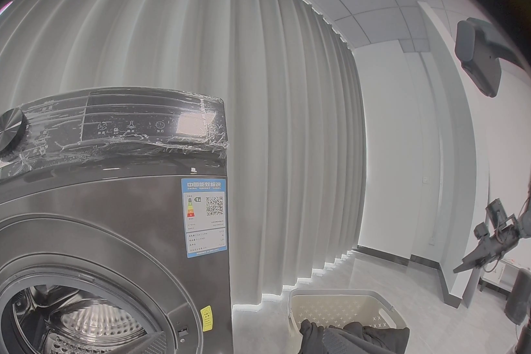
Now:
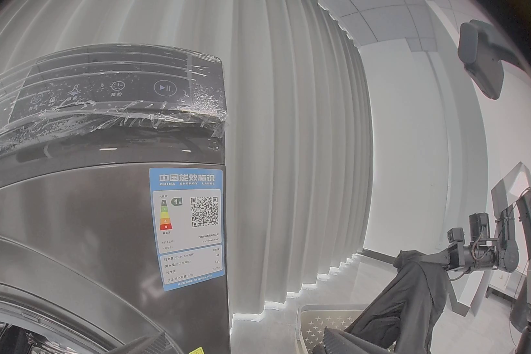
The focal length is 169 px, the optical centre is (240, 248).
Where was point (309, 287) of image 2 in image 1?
[304, 281]
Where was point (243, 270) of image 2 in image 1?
[242, 263]
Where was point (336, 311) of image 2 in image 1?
[327, 296]
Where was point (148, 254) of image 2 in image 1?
[179, 232]
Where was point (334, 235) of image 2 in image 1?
[327, 231]
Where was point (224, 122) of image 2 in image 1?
[226, 148]
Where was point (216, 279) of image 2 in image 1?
[222, 252]
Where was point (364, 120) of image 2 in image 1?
[357, 122]
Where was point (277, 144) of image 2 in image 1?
[271, 148]
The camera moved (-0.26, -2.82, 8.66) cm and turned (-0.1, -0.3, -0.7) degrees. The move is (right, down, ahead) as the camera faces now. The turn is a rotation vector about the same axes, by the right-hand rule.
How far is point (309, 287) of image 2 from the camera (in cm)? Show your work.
Same point in image 1: (304, 281)
Lens distortion: small
With the camera's turn undone = (304, 281) rotated by (0.1, 0.3, 0.7) degrees = (305, 282)
Shift in y = 282 - 287 = -5 px, too small to triangulate
Depth ≈ 126.2 cm
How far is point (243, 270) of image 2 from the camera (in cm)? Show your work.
Same point in image 1: (242, 263)
Lens distortion: small
With the camera's turn undone = (242, 263) rotated by (0.1, 0.3, 0.7) degrees = (243, 263)
Shift in y = 263 - 270 = -7 px, too small to triangulate
Depth ≈ 86.5 cm
